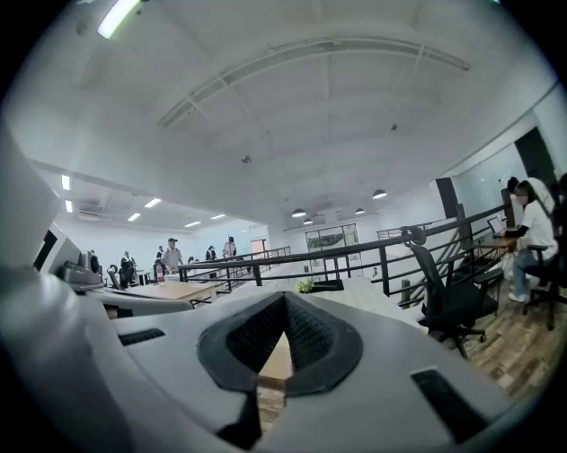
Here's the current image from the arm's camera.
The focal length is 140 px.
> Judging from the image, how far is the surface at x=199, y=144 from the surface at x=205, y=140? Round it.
0.2 meters
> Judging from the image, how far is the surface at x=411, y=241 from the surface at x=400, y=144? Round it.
4.3 meters
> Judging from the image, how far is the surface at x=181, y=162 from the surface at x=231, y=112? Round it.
1.3 meters
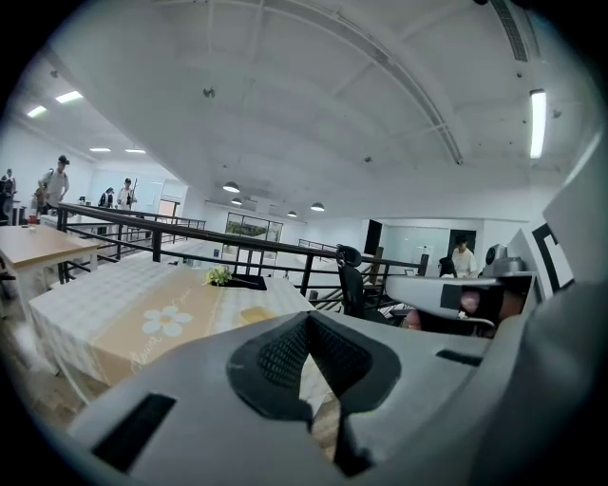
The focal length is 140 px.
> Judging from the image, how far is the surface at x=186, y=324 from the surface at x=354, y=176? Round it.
5.1 meters
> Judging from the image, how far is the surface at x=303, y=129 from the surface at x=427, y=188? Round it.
3.4 meters
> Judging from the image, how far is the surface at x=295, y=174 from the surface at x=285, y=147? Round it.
1.4 meters
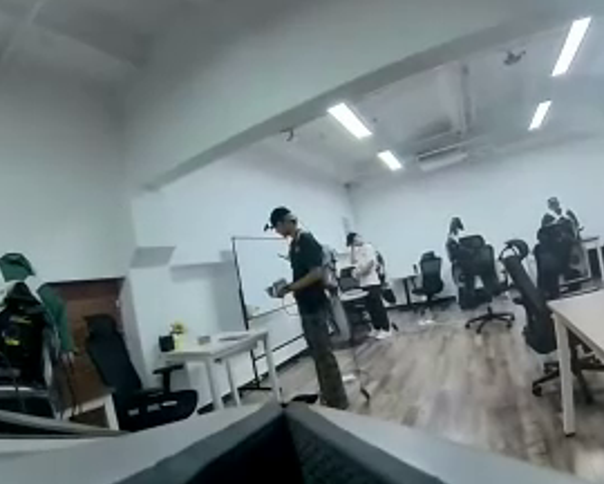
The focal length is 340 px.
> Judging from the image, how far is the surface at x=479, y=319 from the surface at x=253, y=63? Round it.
4.1 meters
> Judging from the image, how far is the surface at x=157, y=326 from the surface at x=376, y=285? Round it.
3.4 meters
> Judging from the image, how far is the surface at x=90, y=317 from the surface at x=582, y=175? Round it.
6.5 meters
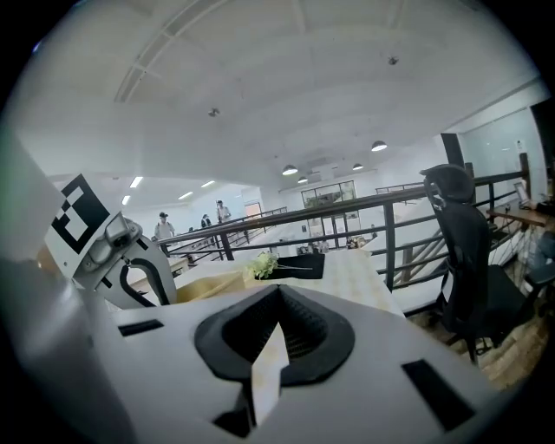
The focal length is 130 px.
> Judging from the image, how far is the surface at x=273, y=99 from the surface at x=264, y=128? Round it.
1.1 meters
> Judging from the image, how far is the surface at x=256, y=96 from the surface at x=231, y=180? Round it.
2.3 meters
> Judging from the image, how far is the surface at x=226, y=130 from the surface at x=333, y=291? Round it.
4.2 meters
